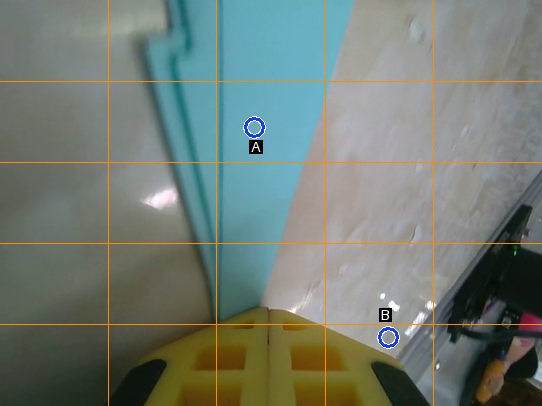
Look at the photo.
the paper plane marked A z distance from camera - 6.8 cm
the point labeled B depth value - 19.0 cm
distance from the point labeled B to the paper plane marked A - 16.9 cm
